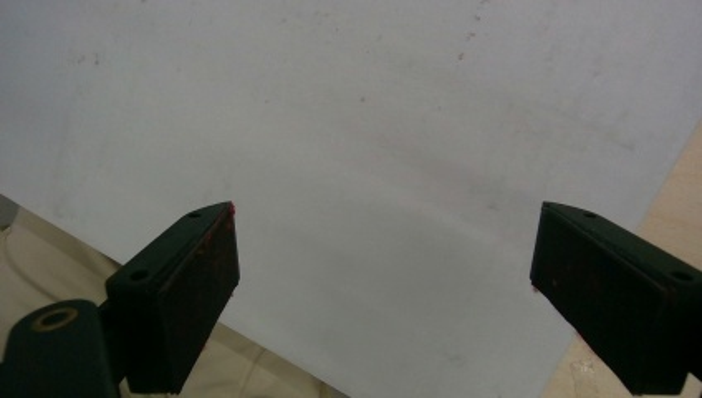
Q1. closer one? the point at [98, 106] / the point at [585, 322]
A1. point at [585, 322]

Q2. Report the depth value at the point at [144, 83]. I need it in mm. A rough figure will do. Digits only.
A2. 241

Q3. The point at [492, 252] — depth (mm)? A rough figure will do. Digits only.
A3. 200

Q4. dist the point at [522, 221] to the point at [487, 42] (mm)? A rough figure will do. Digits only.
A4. 98

